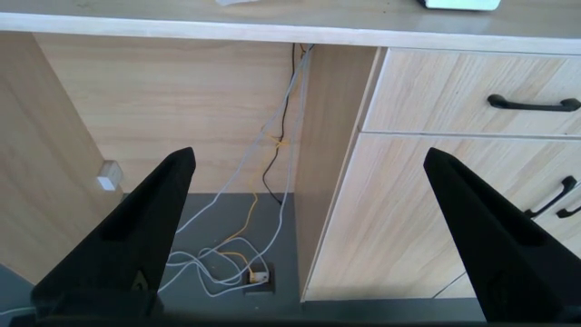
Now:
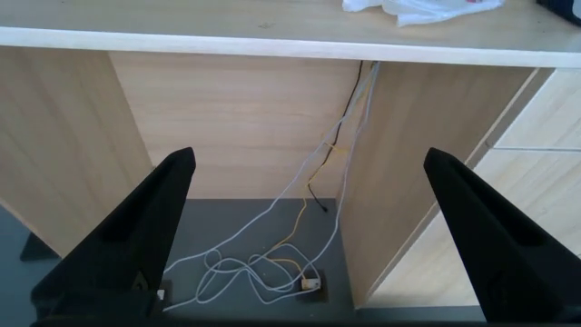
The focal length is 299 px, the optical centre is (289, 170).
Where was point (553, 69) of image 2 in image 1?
[386, 48]
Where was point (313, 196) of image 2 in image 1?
[268, 191]
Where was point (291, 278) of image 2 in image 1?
[239, 271]
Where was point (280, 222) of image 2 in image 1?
[234, 216]
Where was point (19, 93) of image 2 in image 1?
out of view
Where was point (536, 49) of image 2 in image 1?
[358, 27]
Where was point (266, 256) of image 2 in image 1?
[216, 249]
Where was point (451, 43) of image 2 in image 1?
[273, 22]
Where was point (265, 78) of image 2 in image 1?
[199, 71]
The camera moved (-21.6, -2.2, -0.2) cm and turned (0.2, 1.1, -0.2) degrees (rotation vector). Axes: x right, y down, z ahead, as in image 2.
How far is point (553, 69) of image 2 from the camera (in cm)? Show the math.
Same point in image 1: (386, 48)
Lens distortion: small
Corrected for the turn = (386, 48) rotated by (-0.2, -1.1, 0.2) degrees = (380, 50)
Disparity in x = 380 - 553 = -173 px
Pixels from centre = 380 - 289 = 91 px
Depth = (focal length × move right - pixels from centre × move ahead) / disparity = (299 × (-21.6) - 91 × (-0.2)) / (-173) = (-6458.4 - (-18.2)) / (-173) = -6440.2 / (-173) = 37.2 cm
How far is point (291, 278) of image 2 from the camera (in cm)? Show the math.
Same point in image 1: (239, 271)
Lens distortion: small
Corrected for the turn = (239, 271) rotated by (-0.2, -1.1, 0.2) degrees = (233, 272)
Disparity in x = 233 - 291 = -58 px
Pixels from centre = 233 - 289 = -56 px
Depth = (focal length × move right - pixels from centre × move ahead) / disparity = (299 × (-21.6) - (-56) × (-0.2)) / (-58) = (-6458.4 - 11.2) / (-58) = -6469.6 / (-58) = 111.5 cm
